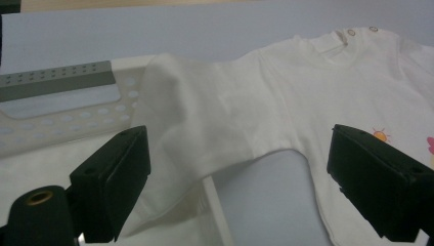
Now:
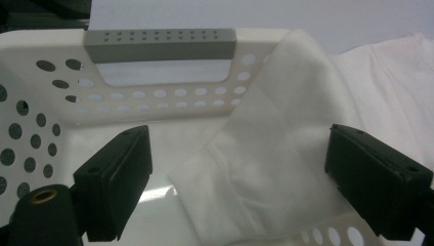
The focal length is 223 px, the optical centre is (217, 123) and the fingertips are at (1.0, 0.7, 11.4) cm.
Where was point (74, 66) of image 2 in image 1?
out of view
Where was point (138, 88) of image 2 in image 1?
[44, 117]
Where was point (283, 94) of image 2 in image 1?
[158, 105]
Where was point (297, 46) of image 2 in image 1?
[158, 68]
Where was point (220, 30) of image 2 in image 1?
[98, 63]
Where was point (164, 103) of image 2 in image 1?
[74, 125]
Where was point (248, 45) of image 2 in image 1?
[123, 72]
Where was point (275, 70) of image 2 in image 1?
[150, 87]
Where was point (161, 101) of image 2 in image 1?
[70, 125]
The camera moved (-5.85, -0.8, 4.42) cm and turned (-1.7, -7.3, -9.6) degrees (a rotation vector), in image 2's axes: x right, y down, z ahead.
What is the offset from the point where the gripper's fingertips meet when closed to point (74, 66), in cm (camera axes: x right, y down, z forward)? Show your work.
In image 1: out of view, so can't triangulate
Depth ≈ 12.1 cm
Right of the camera = (x - centre x) * depth / focal length = (74 - 217) * 12.1 / 223 = -7.8 cm
Down from the camera = (y - centre y) * depth / focal length = (66 - 123) * 12.1 / 223 = -3.1 cm
Offset = (right, down, depth) - fingertips = (-7.8, -3.1, 12.1) - (1.0, 0.7, 11.4) = (-8.8, -3.8, 0.7) cm
Would the fingertips close on that exact spot? no
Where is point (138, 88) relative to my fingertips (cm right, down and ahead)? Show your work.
In image 1: (44, 117)
Lens distortion: small
Without the rotation = (44, 117) rotated by (1.7, 7.3, 9.6) degrees = (89, 87)
Shift in x = 89 - 138 = -49 px
Pixels from centre = 89 - 217 = -128 px
Depth = (focal length * move right - pixels from centre * move ahead) / shift = (223 * (-5.85) - (-128) * 4.42) / (-49) = (-1304.55 - (-565.76)) / (-49) = -738.79 / (-49) = 15.1 cm
Right of the camera = (x - centre x) * depth / focal length = (138 - 217) * 15.1 / 223 = -5.3 cm
Down from the camera = (y - centre y) * depth / focal length = (88 - 123) * 15.1 / 223 = -2.4 cm
Offset = (right, down, depth) - fingertips = (-5.3, -2.4, 15.1) - (1.0, 0.7, 11.4) = (-6.3, -3.1, 3.7) cm
Would the fingertips close on that exact spot? no
